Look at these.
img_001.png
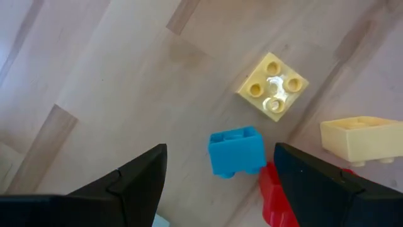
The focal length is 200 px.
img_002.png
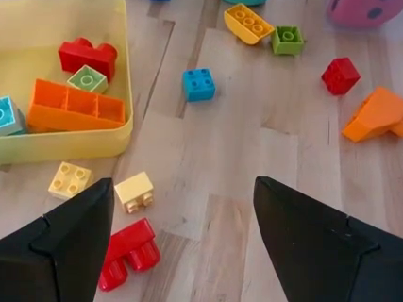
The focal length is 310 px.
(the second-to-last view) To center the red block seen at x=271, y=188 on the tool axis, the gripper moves 3 cm right and 3 cm down.
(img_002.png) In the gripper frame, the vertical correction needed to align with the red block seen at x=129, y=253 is 13 cm down.
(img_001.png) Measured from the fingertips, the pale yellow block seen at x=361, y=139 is 8 cm away.
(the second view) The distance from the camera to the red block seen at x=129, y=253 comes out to 26 cm.
